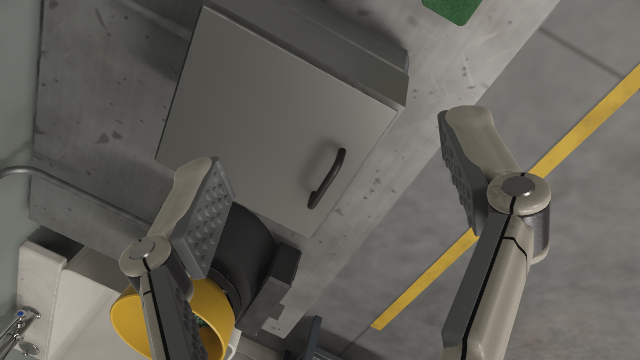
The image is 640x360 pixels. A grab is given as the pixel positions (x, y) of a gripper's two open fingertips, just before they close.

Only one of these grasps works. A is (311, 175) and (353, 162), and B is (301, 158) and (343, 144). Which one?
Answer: A

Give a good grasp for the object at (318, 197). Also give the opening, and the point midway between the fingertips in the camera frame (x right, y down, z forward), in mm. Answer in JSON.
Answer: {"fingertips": [[316, 169], [339, 181]], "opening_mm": 32, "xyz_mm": [10, -6, 584]}

